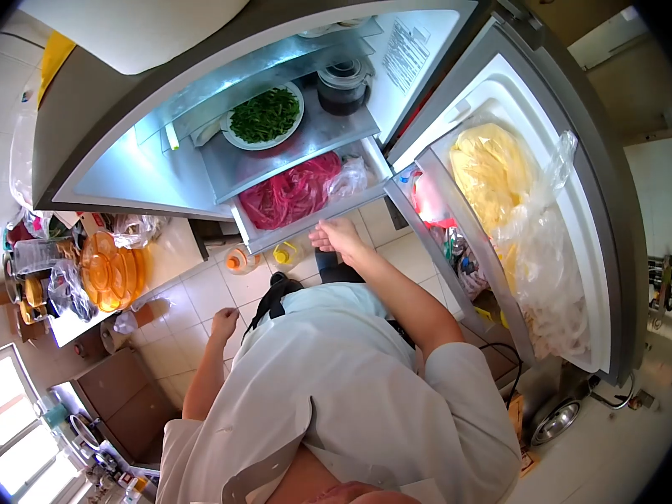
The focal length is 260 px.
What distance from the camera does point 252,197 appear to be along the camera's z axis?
642 mm

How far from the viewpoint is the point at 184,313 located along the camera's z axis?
1544 millimetres

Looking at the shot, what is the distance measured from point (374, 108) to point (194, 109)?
1.302 ft

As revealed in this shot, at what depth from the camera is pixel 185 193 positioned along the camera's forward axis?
0.454 m

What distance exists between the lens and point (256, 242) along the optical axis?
614mm

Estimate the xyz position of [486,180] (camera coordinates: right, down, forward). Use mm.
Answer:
(176, -84, 254)

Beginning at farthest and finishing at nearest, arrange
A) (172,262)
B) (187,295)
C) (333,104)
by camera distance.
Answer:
(187,295) > (172,262) > (333,104)

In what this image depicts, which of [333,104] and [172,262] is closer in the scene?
[333,104]

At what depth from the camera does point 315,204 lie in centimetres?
69.2

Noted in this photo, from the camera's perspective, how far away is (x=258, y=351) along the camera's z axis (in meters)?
0.355

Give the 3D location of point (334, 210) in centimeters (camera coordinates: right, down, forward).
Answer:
(-0.4, -9.8, 60.9)

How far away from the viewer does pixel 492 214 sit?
25.9cm

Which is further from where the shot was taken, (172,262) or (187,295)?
(187,295)

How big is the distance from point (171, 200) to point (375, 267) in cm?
41.4

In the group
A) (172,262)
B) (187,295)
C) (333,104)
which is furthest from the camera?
(187,295)

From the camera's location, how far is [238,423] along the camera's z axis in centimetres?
23.3

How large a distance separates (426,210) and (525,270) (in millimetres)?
267

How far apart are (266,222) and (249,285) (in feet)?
3.073

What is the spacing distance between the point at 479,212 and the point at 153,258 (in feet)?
2.812

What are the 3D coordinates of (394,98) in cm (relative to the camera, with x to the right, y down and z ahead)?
(11.3, -29.0, 41.7)

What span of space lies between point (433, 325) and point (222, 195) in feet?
1.846

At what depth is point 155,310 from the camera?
1553mm
